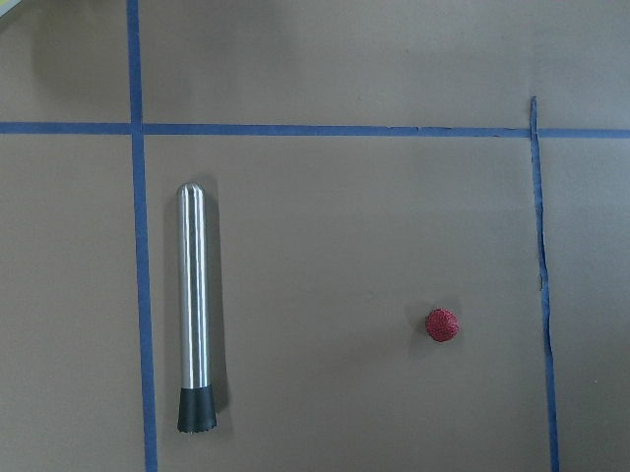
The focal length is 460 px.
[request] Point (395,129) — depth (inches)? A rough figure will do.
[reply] 18
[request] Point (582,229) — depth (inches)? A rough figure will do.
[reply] 20
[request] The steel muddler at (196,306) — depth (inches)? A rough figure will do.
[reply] 15
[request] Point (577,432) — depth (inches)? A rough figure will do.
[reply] 19
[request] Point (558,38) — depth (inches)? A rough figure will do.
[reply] 20
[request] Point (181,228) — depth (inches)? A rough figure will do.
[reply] 16
